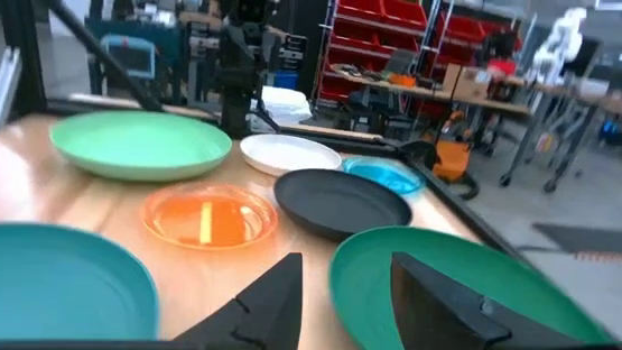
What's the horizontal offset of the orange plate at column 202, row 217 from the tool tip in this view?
Left by 142 mm
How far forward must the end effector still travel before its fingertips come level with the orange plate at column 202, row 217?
312 mm
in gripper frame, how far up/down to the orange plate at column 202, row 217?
Down by 114 mm
